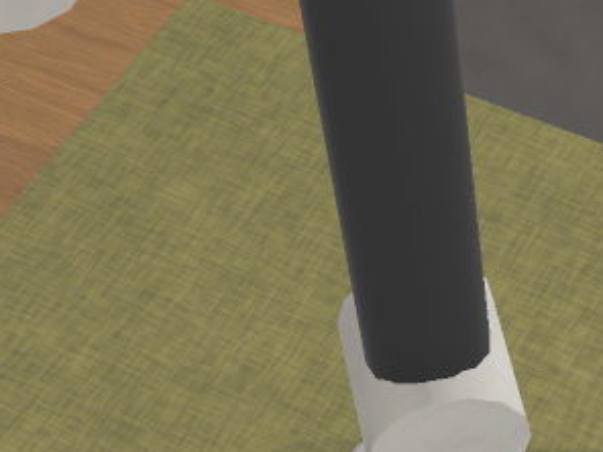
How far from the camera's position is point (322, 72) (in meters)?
1.115

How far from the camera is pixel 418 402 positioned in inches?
50.96

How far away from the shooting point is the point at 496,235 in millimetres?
1660

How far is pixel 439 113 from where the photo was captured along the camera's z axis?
1.131 metres
